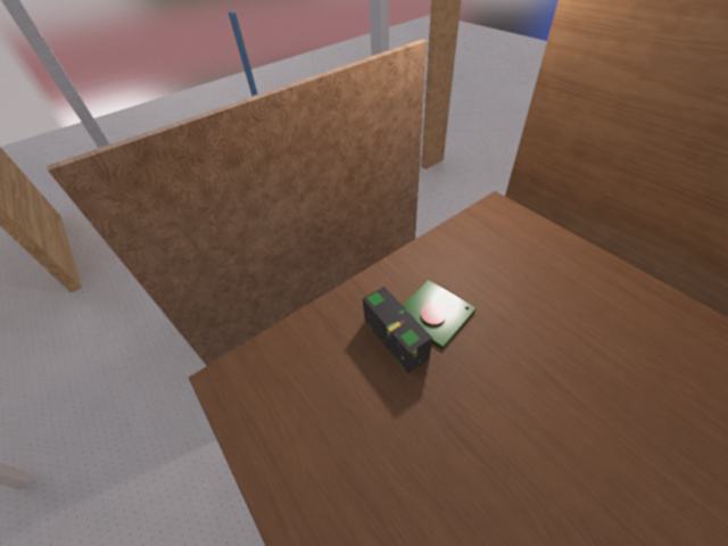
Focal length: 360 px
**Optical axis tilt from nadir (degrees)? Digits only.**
42

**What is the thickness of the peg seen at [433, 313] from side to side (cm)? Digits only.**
5.1

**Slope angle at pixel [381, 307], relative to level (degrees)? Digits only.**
0

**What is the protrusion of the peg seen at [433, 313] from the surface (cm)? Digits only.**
0.8

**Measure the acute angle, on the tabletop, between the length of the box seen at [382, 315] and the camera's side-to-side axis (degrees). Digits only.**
56

